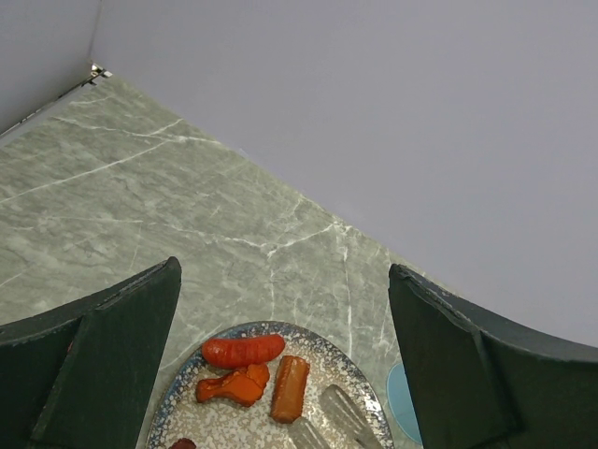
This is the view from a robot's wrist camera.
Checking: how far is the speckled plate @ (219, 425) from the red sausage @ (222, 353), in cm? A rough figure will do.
6 cm
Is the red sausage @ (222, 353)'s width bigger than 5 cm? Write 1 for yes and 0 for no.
0
